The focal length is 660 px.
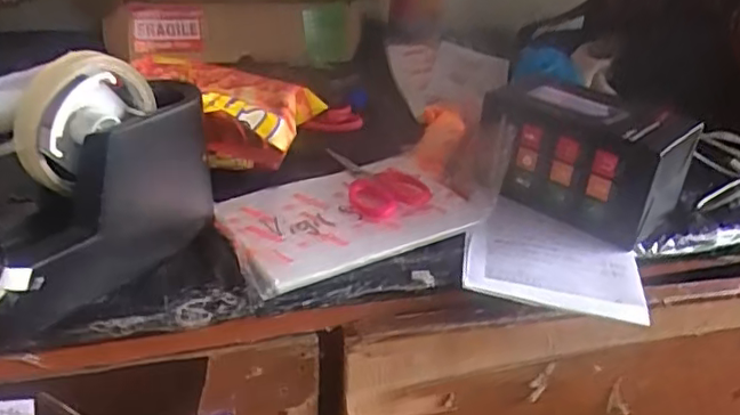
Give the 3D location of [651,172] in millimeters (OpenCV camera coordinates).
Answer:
(200, -25, 470)

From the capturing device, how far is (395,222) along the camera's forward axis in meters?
0.494

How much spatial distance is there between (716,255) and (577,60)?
0.275 metres

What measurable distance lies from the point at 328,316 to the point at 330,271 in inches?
1.17

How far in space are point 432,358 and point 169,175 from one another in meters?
0.218

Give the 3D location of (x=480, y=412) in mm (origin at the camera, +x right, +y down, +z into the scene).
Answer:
(81, 151, 487)

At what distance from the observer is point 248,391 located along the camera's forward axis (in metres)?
0.442

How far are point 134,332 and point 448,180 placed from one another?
276 mm

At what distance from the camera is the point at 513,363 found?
47.8 centimetres

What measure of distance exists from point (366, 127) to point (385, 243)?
22.5 centimetres

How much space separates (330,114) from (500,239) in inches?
9.51

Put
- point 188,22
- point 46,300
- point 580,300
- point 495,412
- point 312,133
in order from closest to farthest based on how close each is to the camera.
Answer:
point 46,300
point 580,300
point 495,412
point 312,133
point 188,22

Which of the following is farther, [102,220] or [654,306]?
[654,306]

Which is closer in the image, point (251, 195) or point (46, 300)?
point (46, 300)

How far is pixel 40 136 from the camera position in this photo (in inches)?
14.41

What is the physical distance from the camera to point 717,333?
0.521 metres

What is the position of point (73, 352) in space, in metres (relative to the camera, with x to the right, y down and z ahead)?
(-0.176, 0.086, 0.393)

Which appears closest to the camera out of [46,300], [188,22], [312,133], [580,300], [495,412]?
[46,300]

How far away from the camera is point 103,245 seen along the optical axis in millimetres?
398

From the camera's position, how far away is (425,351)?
1.498ft

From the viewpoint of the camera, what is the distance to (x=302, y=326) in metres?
0.438

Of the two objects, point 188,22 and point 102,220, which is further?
point 188,22

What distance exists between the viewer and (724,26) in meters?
0.787
